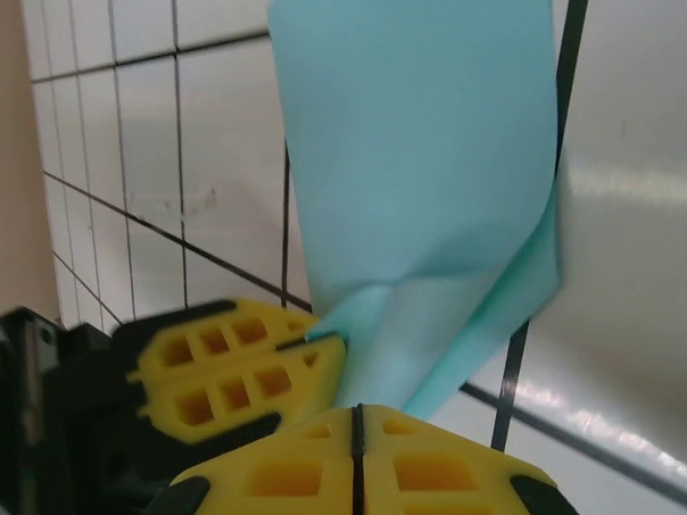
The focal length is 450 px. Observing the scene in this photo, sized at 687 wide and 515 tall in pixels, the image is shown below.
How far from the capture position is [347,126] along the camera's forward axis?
14.5 cm

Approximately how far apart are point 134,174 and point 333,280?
0.675 feet

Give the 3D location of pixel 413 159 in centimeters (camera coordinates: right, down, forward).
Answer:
(2.0, -2.8, 12.7)

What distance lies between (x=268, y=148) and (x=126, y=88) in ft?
0.557

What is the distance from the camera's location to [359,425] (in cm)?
7.9

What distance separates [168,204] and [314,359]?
166 millimetres

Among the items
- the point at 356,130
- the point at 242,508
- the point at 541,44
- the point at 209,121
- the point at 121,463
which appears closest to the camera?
the point at 242,508

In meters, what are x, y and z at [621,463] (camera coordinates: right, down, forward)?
(0.061, 0.045, 0.096)

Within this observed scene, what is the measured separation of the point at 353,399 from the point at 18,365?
104 mm

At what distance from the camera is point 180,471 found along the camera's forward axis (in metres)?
0.115

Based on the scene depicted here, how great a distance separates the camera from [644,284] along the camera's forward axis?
88 millimetres

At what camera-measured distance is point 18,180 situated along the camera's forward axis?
1.827ft

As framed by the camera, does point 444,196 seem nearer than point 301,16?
Yes

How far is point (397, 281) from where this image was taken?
137 millimetres

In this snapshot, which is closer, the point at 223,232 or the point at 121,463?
the point at 121,463

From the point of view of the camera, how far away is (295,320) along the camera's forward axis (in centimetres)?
15.3

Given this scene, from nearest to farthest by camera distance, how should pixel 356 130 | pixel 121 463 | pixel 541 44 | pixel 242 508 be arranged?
pixel 242 508
pixel 541 44
pixel 121 463
pixel 356 130

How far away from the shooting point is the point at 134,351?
5.36 inches

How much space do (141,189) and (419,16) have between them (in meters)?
0.235

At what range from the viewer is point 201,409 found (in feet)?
0.432

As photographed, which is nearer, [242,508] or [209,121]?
[242,508]

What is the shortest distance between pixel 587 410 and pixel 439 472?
5.0 cm

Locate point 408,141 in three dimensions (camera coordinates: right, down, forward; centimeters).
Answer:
(1.9, -3.3, 12.7)
